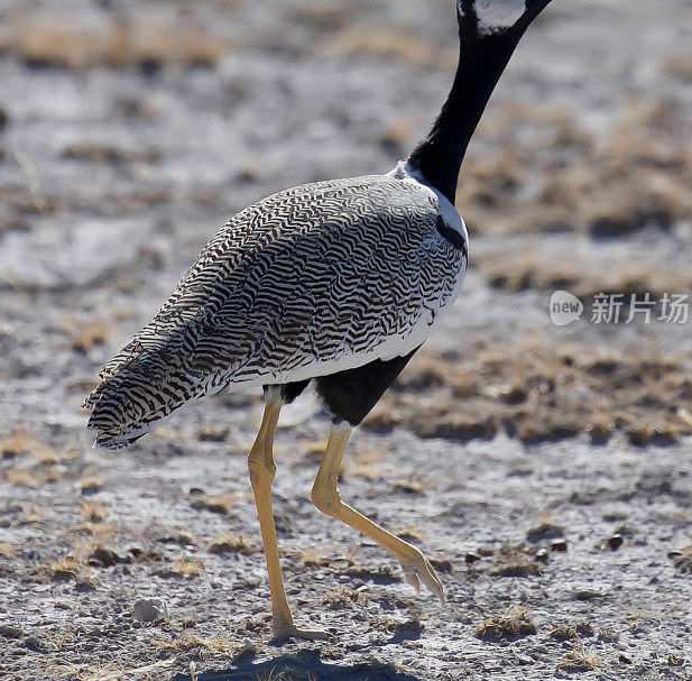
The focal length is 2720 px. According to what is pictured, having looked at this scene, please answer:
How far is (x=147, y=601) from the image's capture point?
10.4 m

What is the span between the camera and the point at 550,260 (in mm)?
17415

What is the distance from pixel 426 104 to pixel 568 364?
28.2 feet

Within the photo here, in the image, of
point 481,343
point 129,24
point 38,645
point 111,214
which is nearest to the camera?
point 38,645

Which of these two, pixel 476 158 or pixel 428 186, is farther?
pixel 476 158

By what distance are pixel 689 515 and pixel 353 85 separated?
39.6 ft

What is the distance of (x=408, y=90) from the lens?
23724mm

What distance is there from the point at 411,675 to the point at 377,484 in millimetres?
3246

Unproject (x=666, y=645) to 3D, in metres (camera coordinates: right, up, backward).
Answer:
(1.19, -1.13, -10.14)

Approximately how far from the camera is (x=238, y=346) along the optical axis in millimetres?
9611

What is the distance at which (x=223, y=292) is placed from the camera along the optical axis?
9.92 meters

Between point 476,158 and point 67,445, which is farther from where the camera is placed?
point 476,158

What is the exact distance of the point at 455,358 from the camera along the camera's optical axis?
15.3m

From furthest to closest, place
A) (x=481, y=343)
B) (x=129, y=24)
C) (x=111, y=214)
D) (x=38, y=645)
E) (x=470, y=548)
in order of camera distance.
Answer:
(x=129, y=24) > (x=111, y=214) > (x=481, y=343) > (x=470, y=548) > (x=38, y=645)

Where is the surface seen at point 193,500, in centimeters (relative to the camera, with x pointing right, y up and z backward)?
(-69, -72, -1225)

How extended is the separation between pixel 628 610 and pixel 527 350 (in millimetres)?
4577

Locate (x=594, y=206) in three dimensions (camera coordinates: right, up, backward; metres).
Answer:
(1.73, 0.93, -18.86)

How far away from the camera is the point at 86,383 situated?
14.3m

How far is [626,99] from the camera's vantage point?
2346 cm

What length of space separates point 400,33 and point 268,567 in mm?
16505

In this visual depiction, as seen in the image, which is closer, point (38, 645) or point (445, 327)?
point (38, 645)

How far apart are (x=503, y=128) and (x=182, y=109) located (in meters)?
2.65

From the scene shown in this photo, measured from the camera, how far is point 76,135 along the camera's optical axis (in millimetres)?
21157
